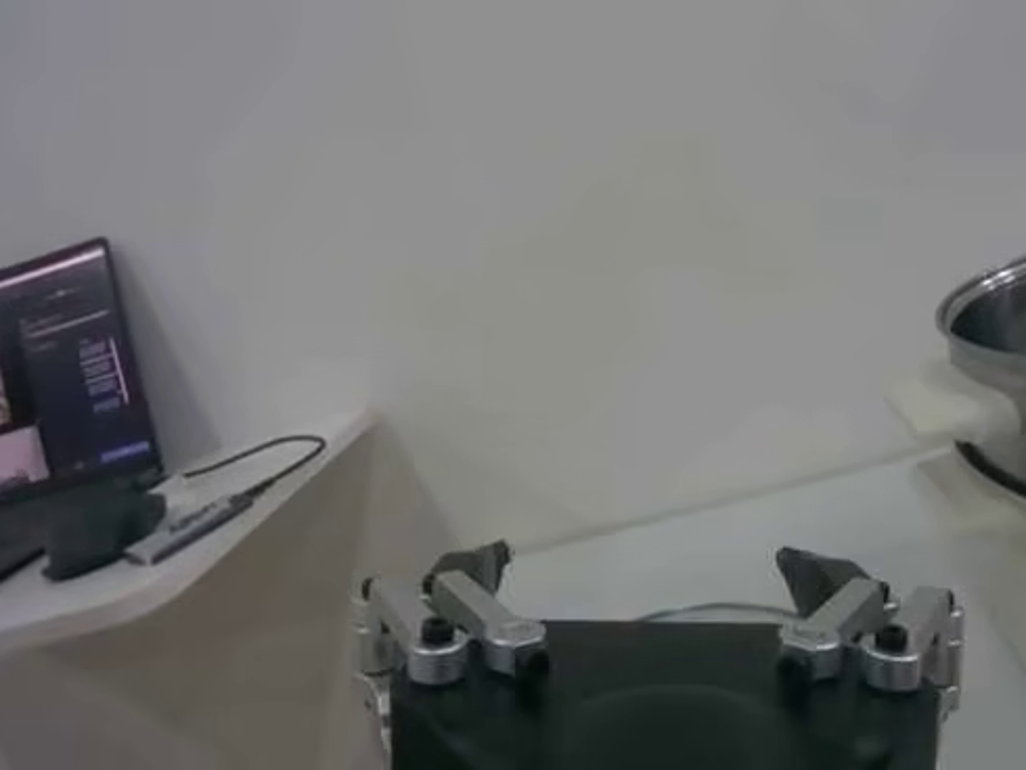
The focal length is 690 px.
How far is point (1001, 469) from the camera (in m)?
0.354
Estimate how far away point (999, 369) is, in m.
0.326
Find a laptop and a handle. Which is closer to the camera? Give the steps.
Laptop: at (51, 434), depth ≈ 73.1 cm
Handle: at (953, 411), depth ≈ 34.0 cm
Compare the depths: 34.0 < 73.1
Closer to the camera: handle
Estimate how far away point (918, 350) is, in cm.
68.1
